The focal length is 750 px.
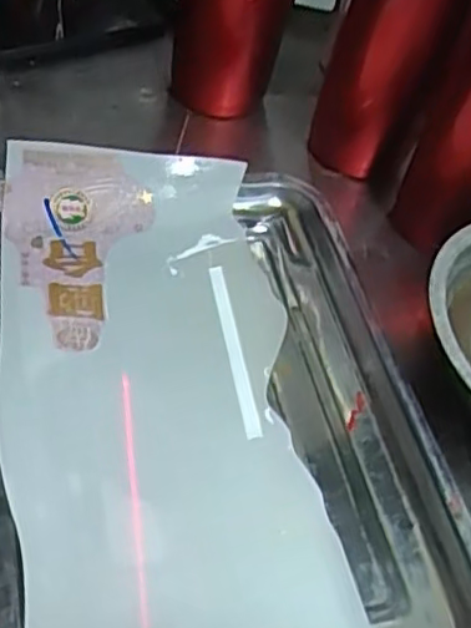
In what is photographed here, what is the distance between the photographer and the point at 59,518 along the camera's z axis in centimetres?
34.4

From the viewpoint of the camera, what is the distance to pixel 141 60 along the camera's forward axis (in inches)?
25.80

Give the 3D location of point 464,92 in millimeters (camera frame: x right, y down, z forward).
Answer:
(143, -138, 508)

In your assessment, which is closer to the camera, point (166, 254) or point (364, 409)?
point (364, 409)

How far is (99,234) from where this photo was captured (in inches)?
18.86

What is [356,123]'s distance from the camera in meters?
0.584

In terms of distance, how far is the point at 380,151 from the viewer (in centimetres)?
57.8

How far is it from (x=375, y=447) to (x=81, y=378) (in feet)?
0.541

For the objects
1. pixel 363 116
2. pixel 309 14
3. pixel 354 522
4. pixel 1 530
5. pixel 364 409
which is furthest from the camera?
pixel 309 14

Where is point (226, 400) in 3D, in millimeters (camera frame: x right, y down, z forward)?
(-5, 48, 408)

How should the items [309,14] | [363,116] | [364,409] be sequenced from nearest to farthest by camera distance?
1. [364,409]
2. [363,116]
3. [309,14]

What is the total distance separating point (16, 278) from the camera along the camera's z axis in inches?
17.45

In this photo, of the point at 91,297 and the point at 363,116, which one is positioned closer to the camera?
the point at 91,297

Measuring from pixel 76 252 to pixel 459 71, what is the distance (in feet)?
0.884

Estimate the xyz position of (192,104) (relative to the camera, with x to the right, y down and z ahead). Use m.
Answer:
(-0.036, -0.166, 0.620)

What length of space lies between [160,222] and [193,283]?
0.059 meters

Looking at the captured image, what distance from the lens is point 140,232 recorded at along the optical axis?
0.491 m

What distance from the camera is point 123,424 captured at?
38.8cm

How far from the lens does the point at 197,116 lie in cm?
61.7

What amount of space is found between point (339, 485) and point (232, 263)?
6.45 inches

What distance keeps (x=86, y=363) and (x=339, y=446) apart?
0.147 metres

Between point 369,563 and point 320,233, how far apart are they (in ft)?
0.752

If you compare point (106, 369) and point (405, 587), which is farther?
point (106, 369)
